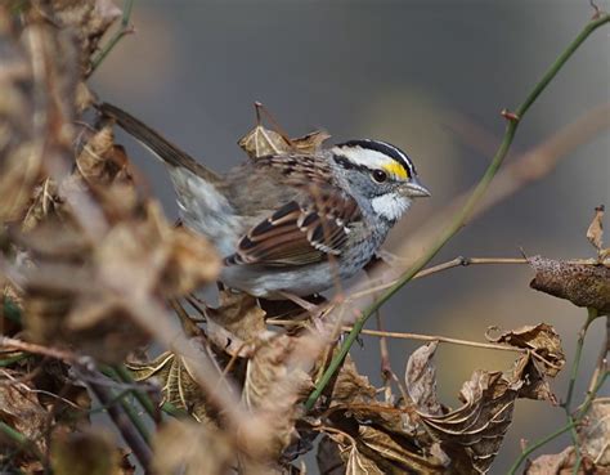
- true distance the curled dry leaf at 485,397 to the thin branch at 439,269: 5 centimetres
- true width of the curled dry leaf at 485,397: 4 centimetres
